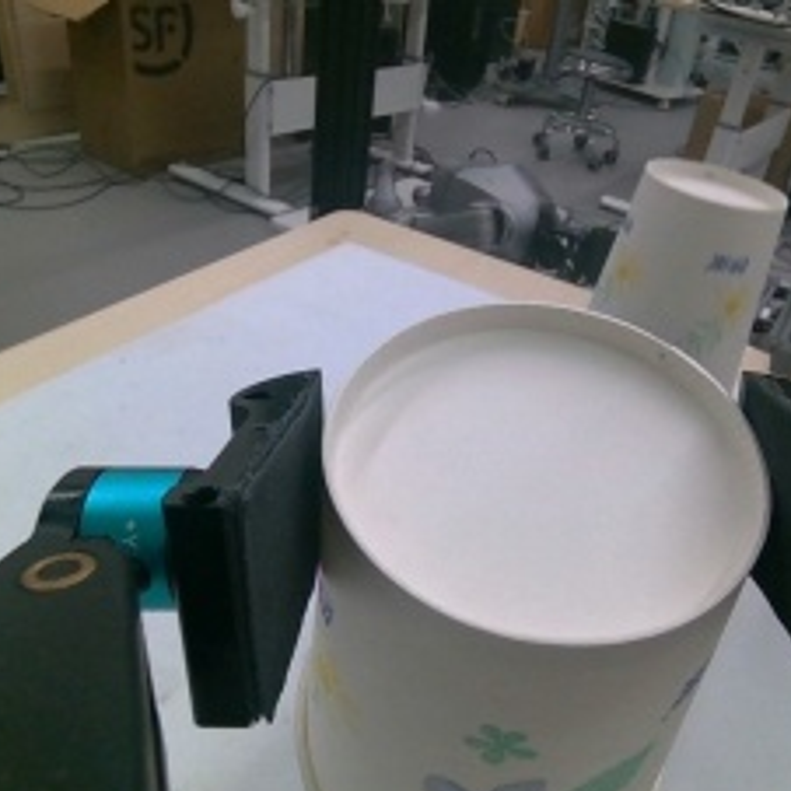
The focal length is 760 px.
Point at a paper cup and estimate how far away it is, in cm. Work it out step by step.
Location: (547, 474)
Edge pixels: (323, 561), (731, 600)
Size in pixels = √((731 − 323)² + (600 − 561)²) = 410 px
Physical size ≈ 4.6 cm
Depth = focal length × physical size / size in pixels = 760 × 4.6 / 410 = 8.5 cm
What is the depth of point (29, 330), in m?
1.605
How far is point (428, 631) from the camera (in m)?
0.079
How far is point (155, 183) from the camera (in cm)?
236.4
